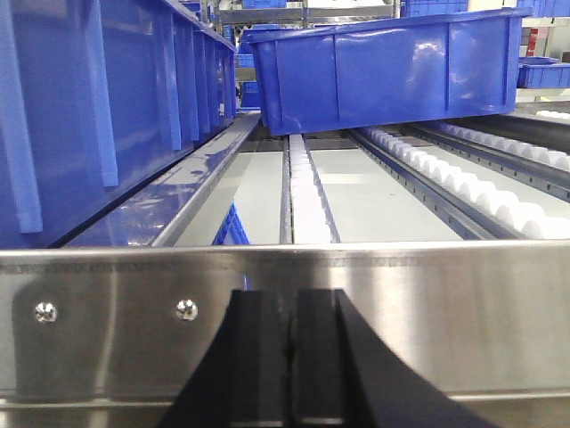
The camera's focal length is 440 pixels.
Point to a steel rail, then give the depth in centimeters.
(427, 311), 17.5 centimetres

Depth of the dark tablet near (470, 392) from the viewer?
No dark tablet visible

